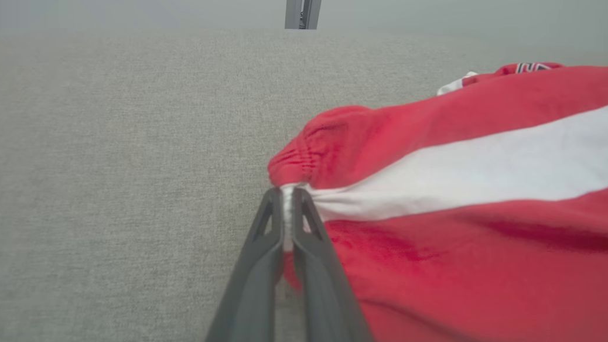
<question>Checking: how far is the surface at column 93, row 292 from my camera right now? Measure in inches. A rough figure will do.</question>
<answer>5 inches</answer>
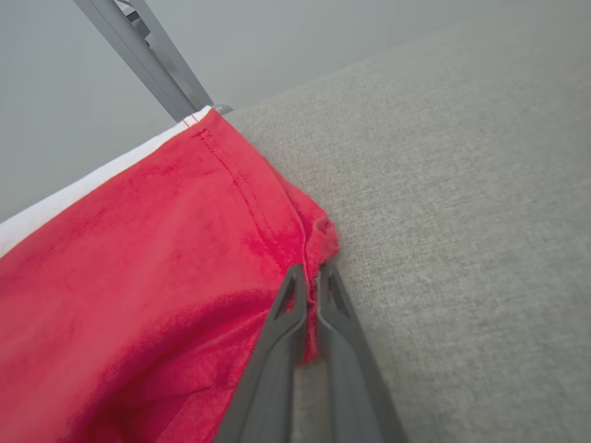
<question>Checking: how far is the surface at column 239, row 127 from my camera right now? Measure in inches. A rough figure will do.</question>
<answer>7 inches</answer>
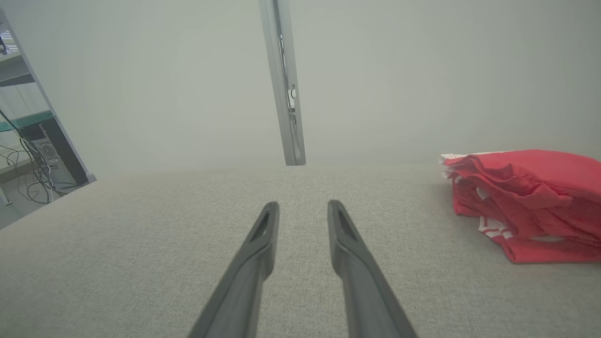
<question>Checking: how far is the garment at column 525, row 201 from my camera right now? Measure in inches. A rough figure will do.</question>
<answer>8 inches</answer>
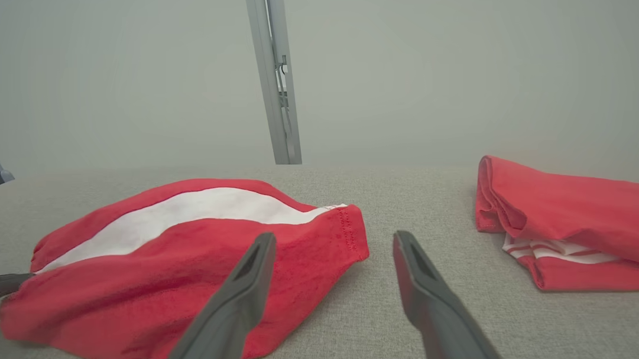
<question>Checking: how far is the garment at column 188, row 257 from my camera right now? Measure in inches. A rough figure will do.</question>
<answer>7 inches</answer>
